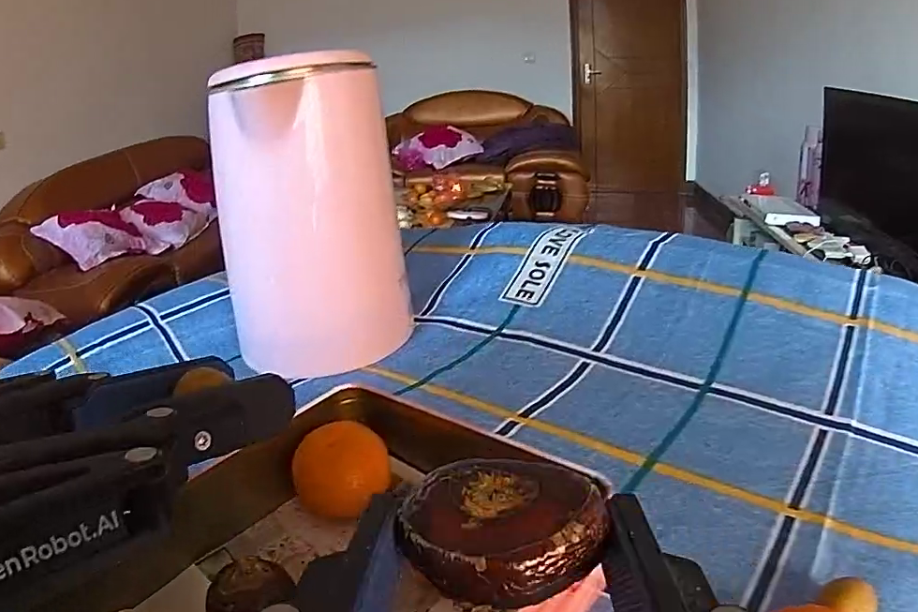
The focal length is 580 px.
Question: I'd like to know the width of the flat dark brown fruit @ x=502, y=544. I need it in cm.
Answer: 4.0 cm.

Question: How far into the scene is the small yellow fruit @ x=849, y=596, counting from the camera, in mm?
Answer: 171 mm.

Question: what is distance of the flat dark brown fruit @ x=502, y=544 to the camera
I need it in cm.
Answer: 10.1 cm.

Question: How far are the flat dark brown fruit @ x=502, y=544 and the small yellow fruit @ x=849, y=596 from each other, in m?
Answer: 0.156 m.

